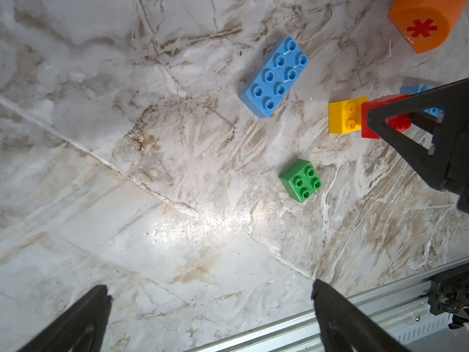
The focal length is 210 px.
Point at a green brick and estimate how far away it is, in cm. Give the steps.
Pixel: (301, 181)
Endpoints: (290, 167), (312, 193)
Span in pixels = √((312 − 290)² + (193 − 167)²) = 34 px
Real span ≈ 3.5 cm
Distance from the camera = focal length × real span ÷ span in pixels = 210 × 3.5 ÷ 34 = 21.6 cm
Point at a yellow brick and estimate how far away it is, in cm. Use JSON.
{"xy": [344, 111], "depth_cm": 21.7}
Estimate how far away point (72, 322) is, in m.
0.072
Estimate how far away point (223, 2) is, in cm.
18.6
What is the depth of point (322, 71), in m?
0.222
